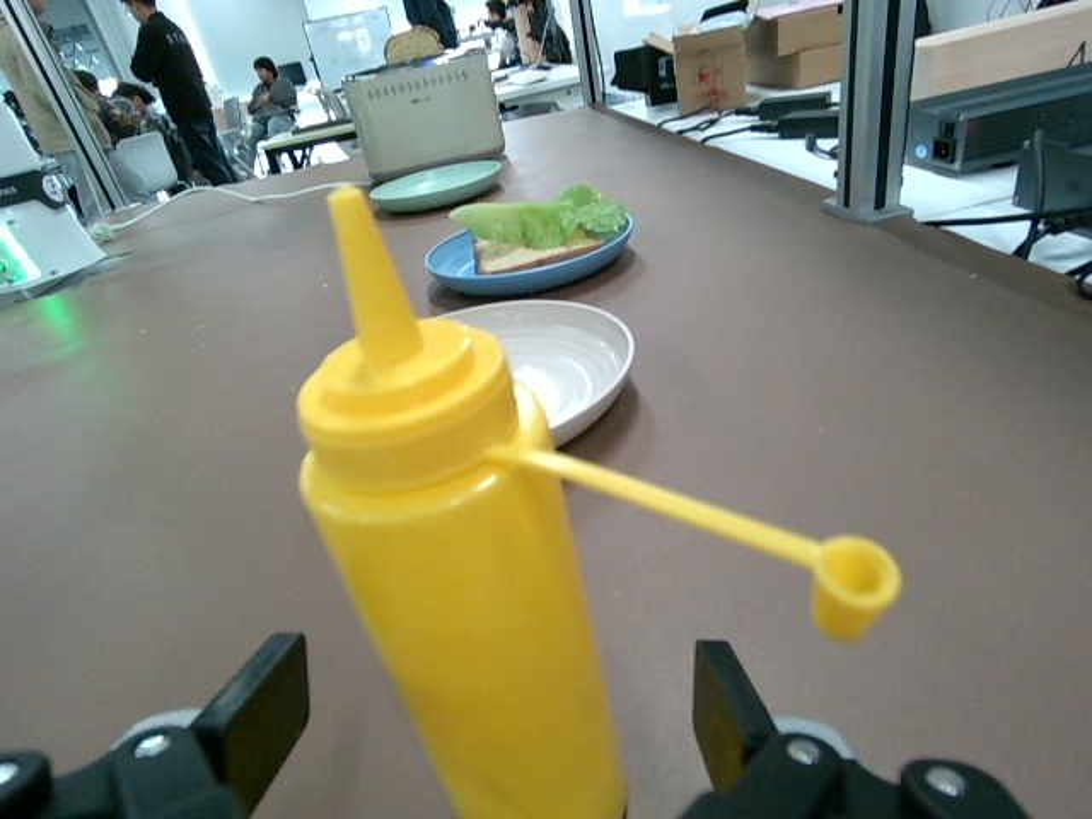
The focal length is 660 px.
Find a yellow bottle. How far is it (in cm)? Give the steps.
Location: (449, 541)
Edge pixels: (323, 538), (560, 486)
Apparent size = √((560 - 323)² + (538 - 486)²) = 243 px
Physical size ≈ 4.3 cm
Depth = focal length · physical size / apparent size = 660 · 4.3 / 243 = 11.7 cm
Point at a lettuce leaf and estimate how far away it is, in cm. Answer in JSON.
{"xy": [536, 226], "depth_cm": 60.9}
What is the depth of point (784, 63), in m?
1.32
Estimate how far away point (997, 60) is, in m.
0.86
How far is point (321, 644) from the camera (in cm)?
26.6
